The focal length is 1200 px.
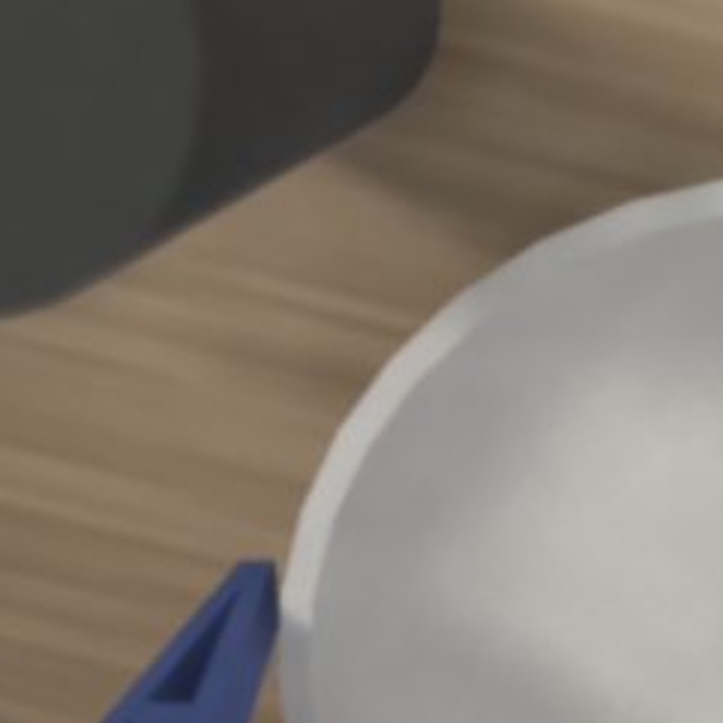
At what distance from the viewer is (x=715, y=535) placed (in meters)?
0.128

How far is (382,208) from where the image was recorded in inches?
5.09

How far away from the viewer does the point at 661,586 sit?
0.432 feet

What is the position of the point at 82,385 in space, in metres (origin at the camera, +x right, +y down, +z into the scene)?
(-0.031, 0.002, 0.143)

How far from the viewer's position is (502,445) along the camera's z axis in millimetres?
126

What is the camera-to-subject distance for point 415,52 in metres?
0.111

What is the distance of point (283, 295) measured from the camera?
0.442 feet

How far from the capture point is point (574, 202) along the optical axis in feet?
0.408

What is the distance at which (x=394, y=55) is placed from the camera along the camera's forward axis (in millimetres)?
101
